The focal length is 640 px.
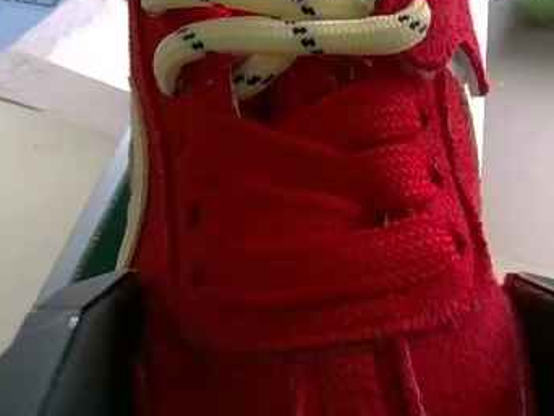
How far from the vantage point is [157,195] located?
97 millimetres

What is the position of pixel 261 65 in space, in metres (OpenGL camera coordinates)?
(-0.002, 0.020, -0.093)

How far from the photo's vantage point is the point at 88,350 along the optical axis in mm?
75

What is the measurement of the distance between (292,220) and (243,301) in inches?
0.49

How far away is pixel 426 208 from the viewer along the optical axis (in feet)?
0.283

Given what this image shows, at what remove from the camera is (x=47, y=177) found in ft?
0.886

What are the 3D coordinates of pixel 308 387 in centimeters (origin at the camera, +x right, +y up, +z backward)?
(0.4, -2.2, -7.6)

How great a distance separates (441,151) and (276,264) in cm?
3.0

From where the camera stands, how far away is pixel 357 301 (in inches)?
3.10

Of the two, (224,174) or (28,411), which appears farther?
(224,174)

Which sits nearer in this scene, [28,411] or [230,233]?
[28,411]

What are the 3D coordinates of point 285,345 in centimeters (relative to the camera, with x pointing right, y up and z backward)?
(0.1, -1.7, -7.8)

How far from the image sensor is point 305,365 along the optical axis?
0.077m

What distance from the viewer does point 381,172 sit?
3.37 inches

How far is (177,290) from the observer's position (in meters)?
0.087

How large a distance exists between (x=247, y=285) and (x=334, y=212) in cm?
1.5

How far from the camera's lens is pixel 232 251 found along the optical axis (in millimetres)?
84

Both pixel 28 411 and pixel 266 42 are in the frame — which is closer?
pixel 28 411

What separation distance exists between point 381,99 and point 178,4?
0.104 feet

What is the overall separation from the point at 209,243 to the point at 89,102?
0.780 feet

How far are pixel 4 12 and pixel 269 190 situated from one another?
1.588ft
